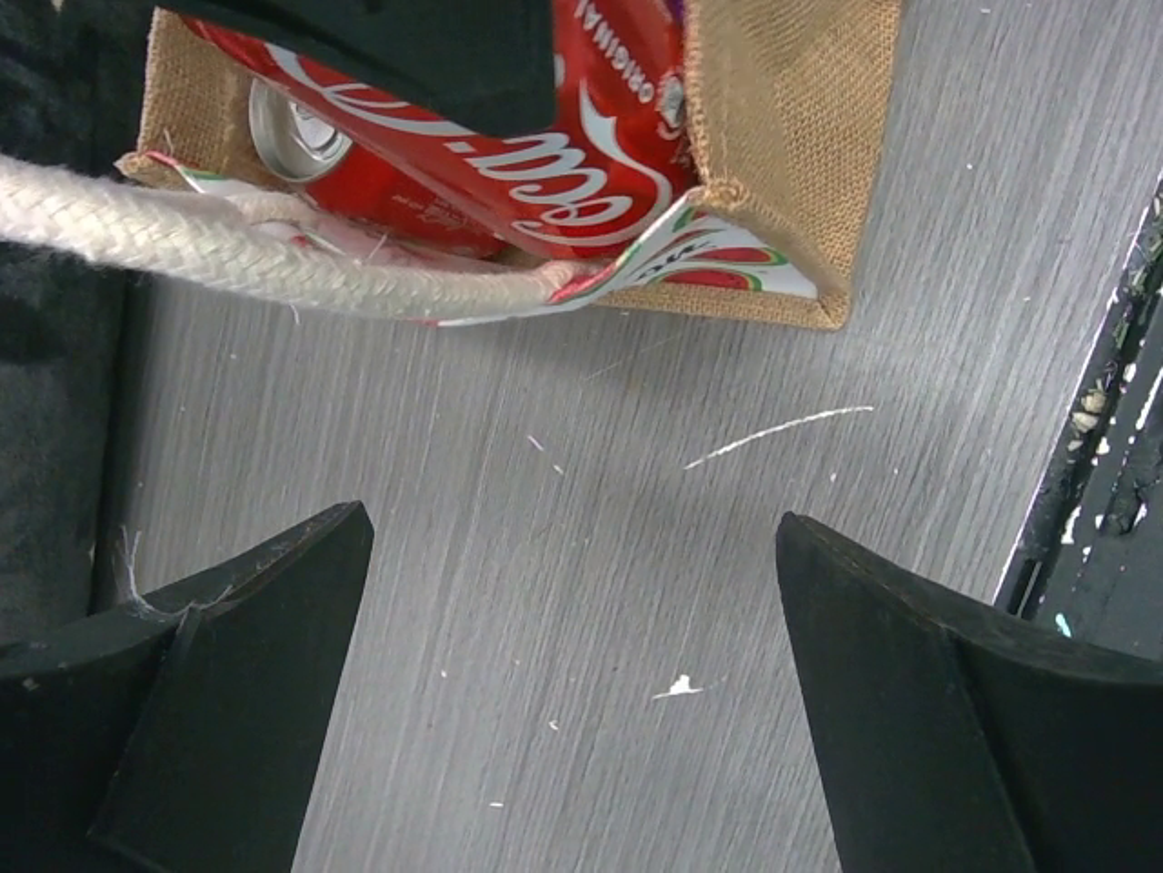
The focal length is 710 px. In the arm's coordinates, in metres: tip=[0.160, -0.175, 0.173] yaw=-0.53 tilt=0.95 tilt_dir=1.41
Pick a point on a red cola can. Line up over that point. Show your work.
Red cola can: pixel (313, 155)
Going straight down, the gripper lands at: (749, 474)
Offset right in the picture ≈ -0.123 m
Offset up in the picture ≈ 0.110 m
Picture right, in the arm's axes = (cos(yaw), sin(yaw)) = (cos(-0.53), sin(-0.53)) = (0.863, -0.506)
Picture up, in the arm's axes = (-sin(yaw), cos(yaw)) = (0.506, 0.863)
Move = offset right × picture right + offset up × picture up = -0.123 × (0.863, -0.506) + 0.110 × (0.506, 0.863) = (-0.050, 0.157) m
New position = tip + move = (0.160, -0.175) + (-0.050, 0.157) = (0.110, -0.018) m
Length of the move = √((-0.050)² + 0.157²) = 0.165 m
Already lined up (within 0.02 m)? 0.165 ≥ 0.02, so no
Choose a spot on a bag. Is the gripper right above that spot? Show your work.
Bag: pixel (789, 77)
Going straight down, the gripper lands at: (749, 474)
Offset right in the picture ≈ 0.029 m
Offset up in the picture ≈ 0.123 m
Picture right, in the arm's axes = (cos(yaw), sin(yaw)) = (cos(-0.53), sin(-0.53)) = (0.863, -0.506)
Picture up, in the arm's axes = (-sin(yaw), cos(yaw)) = (0.506, 0.863)
Move = offset right × picture right + offset up × picture up = 0.029 × (0.863, -0.506) + 0.123 × (0.506, 0.863) = (0.087, 0.091) m
New position = tip + move = (0.160, -0.175) + (0.087, 0.091) = (0.247, -0.084) m
Length of the move = √(0.087² + 0.091²) = 0.126 m
Lined up (within 0.02 m)? 0.126 ≥ 0.02, so no
